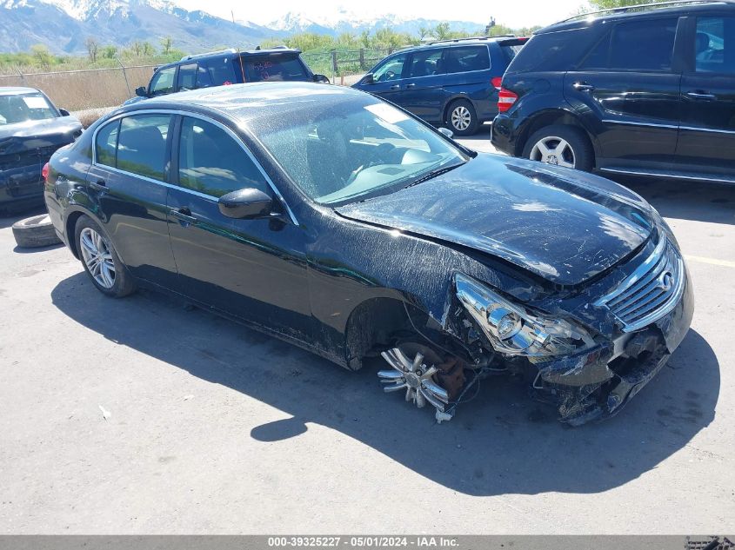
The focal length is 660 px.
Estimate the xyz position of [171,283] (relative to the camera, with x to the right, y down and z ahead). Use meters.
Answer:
(-1.48, 0.07, 4.97)

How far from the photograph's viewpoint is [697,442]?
3.24 metres

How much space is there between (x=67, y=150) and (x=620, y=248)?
16.0 ft

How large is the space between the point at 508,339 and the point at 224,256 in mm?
2056

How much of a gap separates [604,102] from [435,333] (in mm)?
4504

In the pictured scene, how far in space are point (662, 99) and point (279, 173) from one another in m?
4.44

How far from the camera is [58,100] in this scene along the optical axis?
79.0 feet

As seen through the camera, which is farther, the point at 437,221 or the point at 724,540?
the point at 437,221

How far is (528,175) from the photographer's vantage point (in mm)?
4379

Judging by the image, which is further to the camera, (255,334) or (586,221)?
(255,334)

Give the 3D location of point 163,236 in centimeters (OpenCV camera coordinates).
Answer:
(-149, -28, 479)

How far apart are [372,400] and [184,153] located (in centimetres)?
220

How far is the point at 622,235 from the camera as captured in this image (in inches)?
140

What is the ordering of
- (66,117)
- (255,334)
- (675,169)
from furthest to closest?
(66,117) → (675,169) → (255,334)

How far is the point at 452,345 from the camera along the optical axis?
11.6ft

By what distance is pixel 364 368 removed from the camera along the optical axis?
13.9 feet

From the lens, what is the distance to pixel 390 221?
3.67 meters

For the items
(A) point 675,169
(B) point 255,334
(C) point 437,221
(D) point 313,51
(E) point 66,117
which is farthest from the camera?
(D) point 313,51

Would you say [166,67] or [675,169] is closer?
[675,169]

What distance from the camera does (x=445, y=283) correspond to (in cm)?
327

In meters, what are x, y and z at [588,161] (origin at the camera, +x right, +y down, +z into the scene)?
(2.40, -1.24, 7.16)

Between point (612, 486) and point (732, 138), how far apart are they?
4.54 meters

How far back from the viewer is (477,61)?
12.2 m
